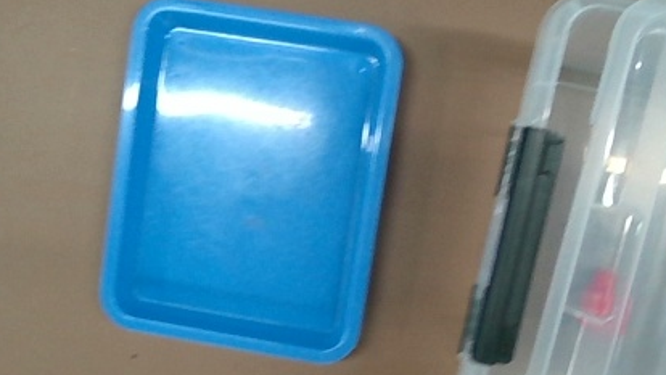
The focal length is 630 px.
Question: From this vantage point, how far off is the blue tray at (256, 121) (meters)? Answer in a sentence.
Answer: In camera coordinates, the blue tray at (256, 121) has a depth of 0.630 m.

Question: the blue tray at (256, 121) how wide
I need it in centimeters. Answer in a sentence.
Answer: Measured across, the blue tray at (256, 121) comes to 26.4 cm.

